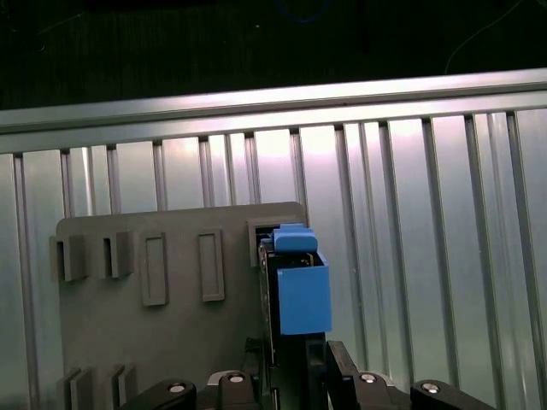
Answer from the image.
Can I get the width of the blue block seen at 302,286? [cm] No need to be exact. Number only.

2

